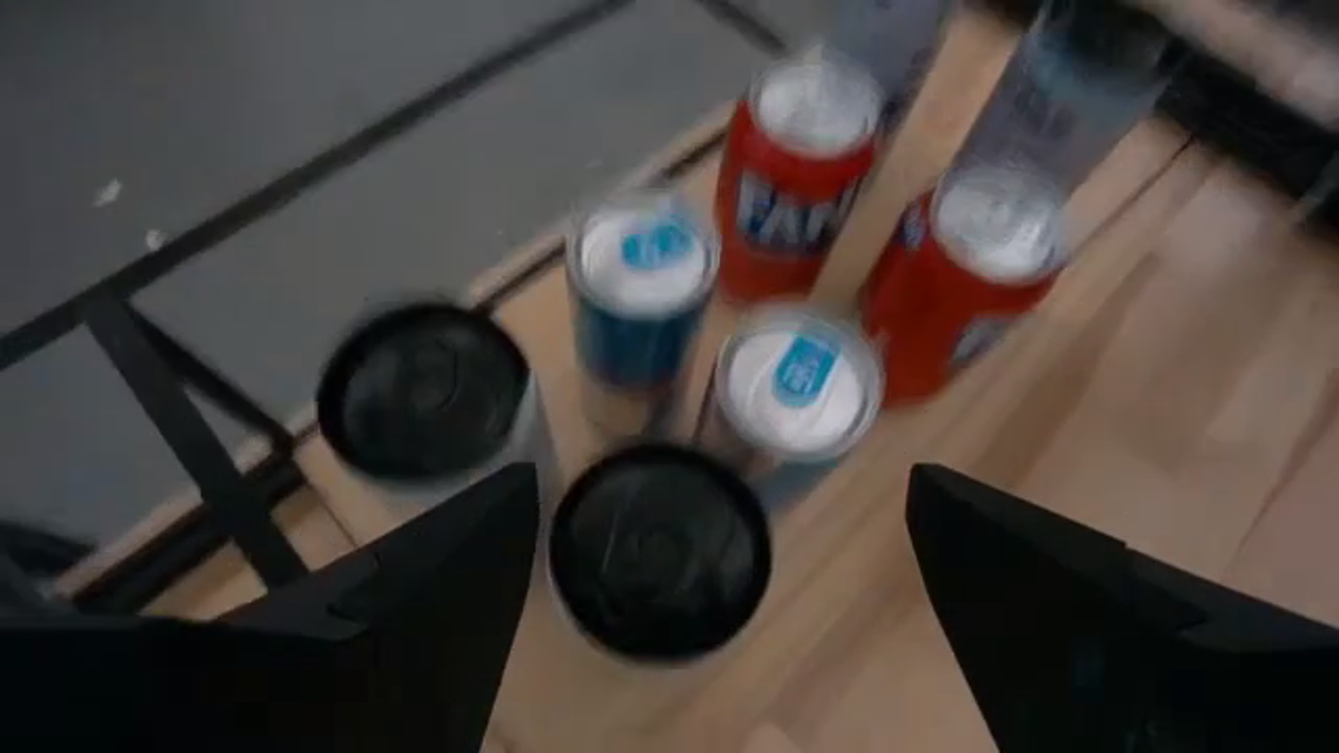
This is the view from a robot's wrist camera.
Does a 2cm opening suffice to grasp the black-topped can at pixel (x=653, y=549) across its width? No.
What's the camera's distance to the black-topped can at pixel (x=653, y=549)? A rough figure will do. The black-topped can at pixel (x=653, y=549) sits 16cm from the camera.
